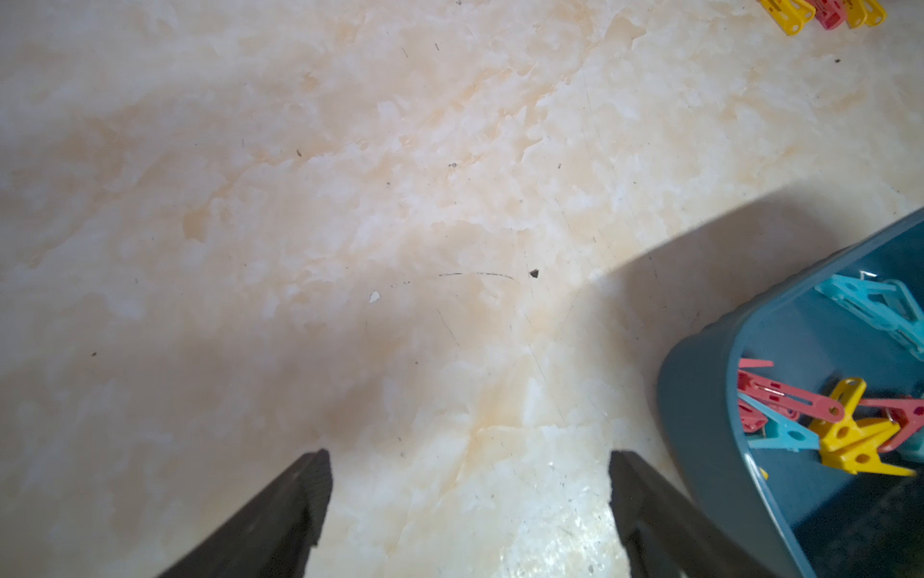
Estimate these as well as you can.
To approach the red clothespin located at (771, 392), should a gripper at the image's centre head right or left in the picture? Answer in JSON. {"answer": "right"}
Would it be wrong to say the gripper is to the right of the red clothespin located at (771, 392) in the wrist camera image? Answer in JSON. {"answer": "yes"}
